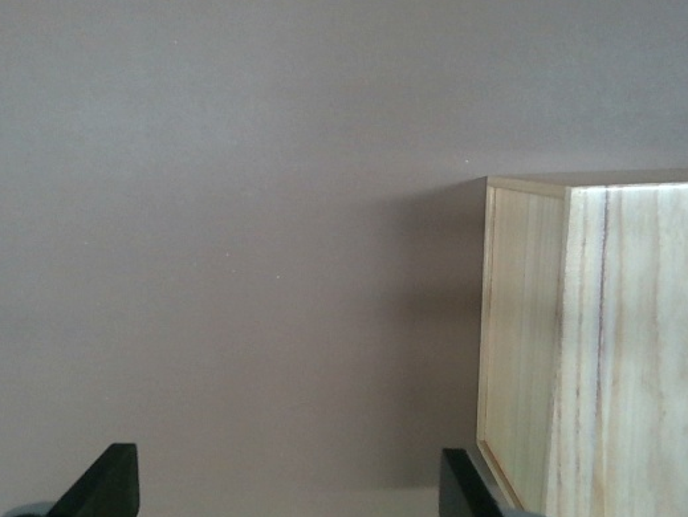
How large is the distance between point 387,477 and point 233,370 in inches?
9.91

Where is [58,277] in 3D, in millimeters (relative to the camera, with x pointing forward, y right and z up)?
(610, -349, -24)

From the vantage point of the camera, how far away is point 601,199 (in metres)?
0.401

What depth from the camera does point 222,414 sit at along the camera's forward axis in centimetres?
65.0

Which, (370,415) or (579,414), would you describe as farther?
(370,415)

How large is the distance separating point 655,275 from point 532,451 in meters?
0.195

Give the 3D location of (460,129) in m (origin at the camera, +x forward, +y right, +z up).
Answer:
(0.596, 0.132, 0.146)

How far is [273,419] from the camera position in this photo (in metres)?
0.653

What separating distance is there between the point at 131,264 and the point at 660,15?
0.659 meters

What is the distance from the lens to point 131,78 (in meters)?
0.573

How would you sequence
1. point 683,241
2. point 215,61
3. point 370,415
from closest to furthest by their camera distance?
point 683,241 → point 215,61 → point 370,415

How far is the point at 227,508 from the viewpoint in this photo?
0.675 m

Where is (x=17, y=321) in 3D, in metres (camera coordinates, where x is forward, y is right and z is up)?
(0.618, -0.408, -0.079)

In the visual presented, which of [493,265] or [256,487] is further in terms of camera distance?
[256,487]

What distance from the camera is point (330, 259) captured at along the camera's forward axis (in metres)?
0.618

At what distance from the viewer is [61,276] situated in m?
0.610

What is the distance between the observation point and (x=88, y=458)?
654mm

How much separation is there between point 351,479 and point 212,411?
20.6 cm

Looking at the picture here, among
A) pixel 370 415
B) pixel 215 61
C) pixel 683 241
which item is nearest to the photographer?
pixel 683 241

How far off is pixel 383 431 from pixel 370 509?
119 mm

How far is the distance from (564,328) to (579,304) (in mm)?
23

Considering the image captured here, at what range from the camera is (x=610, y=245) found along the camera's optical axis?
0.409 m

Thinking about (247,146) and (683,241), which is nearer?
(683,241)
